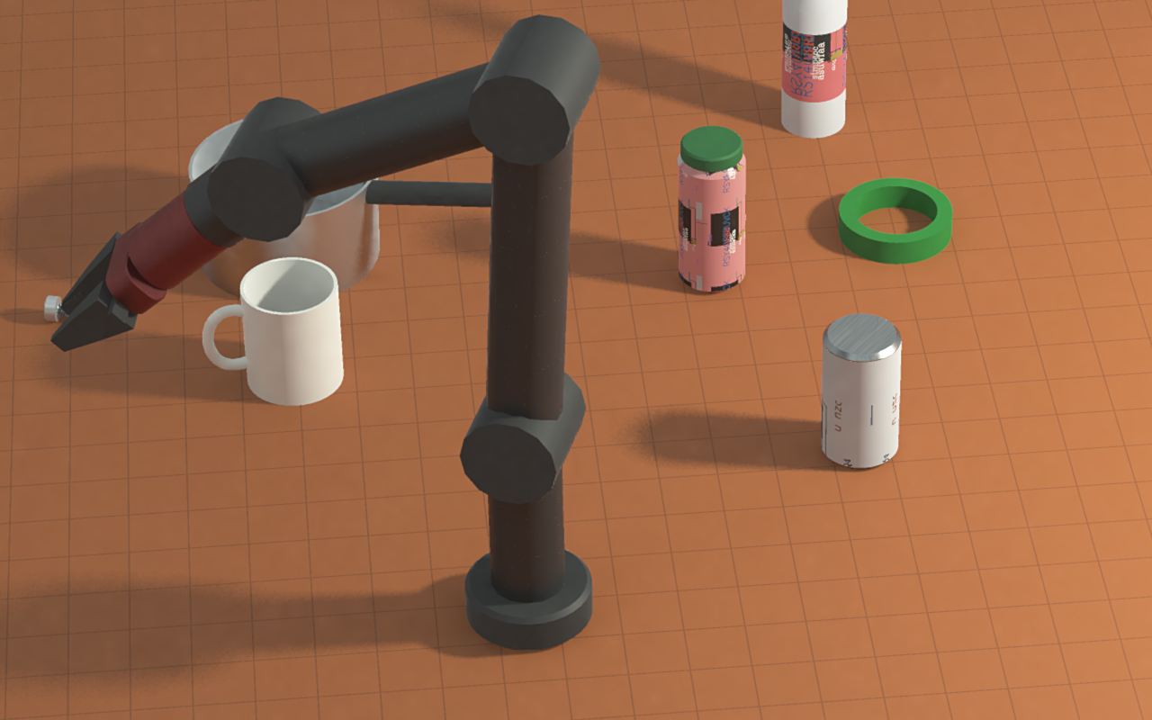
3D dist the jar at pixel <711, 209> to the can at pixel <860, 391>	0.3 meters
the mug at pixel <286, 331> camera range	3.8 meters
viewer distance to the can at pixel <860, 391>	3.7 meters
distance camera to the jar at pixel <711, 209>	3.9 meters
